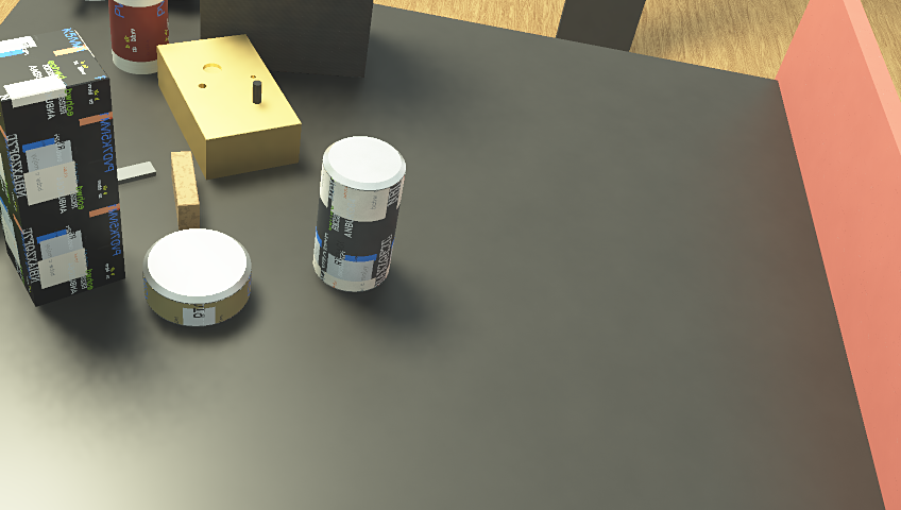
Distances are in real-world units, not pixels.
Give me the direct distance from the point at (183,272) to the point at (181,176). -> Around 12.3 centimeters
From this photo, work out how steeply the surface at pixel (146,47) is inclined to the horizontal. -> Around 90°
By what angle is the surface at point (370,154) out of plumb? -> Around 90°
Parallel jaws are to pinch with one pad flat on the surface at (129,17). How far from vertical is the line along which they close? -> Around 90°
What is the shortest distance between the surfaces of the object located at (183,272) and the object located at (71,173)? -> Around 1.7 centimeters
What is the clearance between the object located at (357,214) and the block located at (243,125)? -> Around 11.4 centimeters
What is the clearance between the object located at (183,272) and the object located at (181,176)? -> Around 3.2 centimeters
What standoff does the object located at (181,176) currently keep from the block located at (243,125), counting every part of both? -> Around 1.1 centimeters
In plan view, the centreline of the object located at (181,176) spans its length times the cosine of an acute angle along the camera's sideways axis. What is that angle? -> Around 74°
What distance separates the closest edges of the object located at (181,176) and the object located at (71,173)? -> Around 6.2 centimeters
